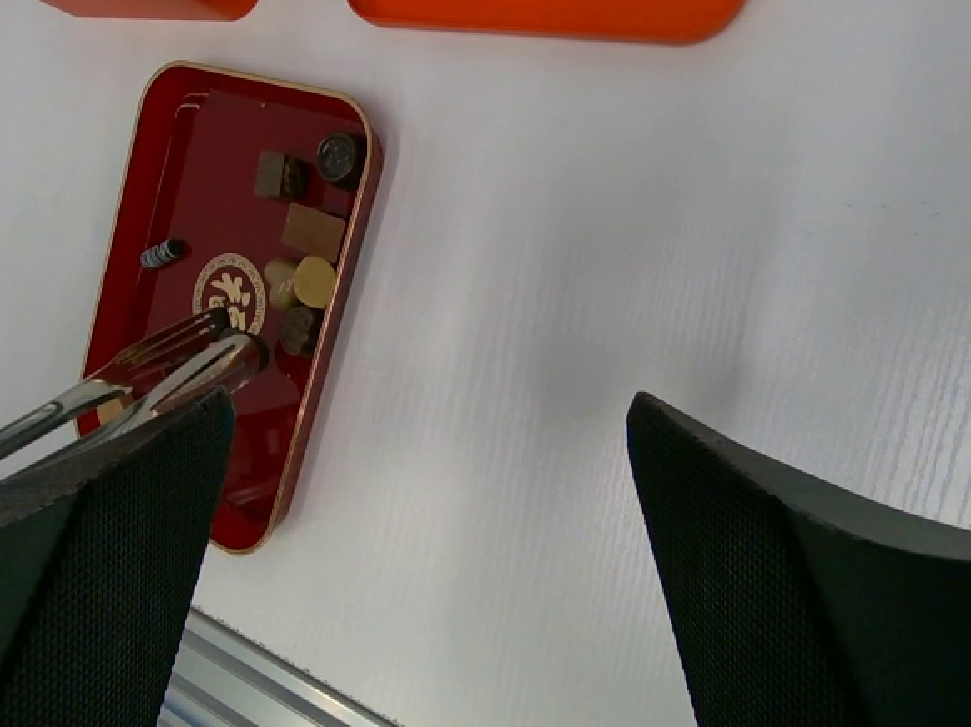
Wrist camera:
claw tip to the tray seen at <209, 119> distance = 11.3 in
